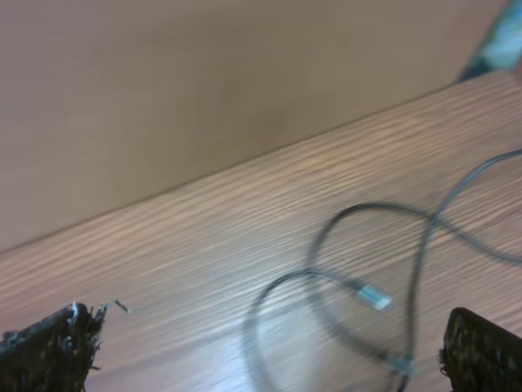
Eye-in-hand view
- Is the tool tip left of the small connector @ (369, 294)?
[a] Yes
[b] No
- a
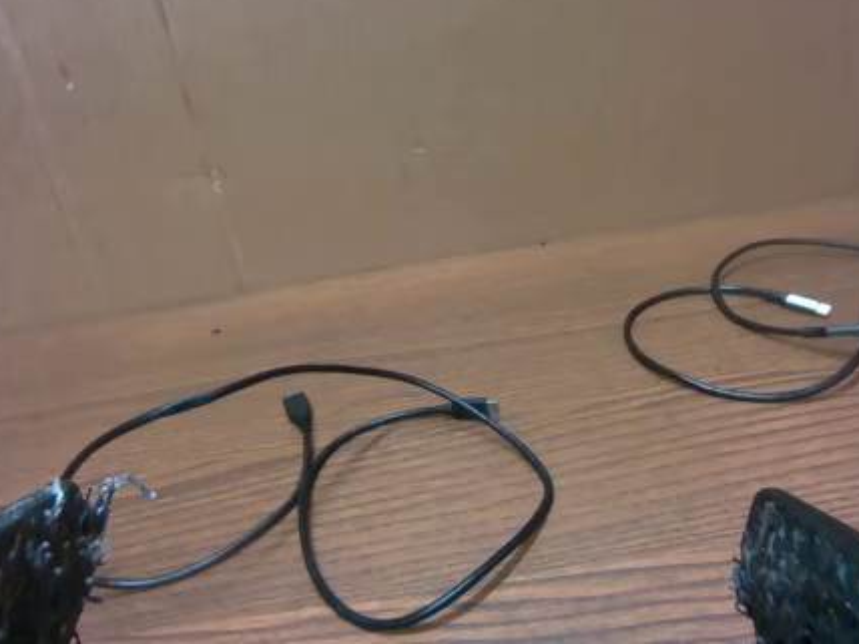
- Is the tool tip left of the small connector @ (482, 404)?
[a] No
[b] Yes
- b
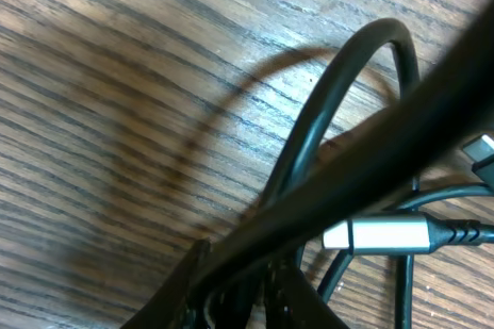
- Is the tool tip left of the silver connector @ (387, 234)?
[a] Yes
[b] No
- a
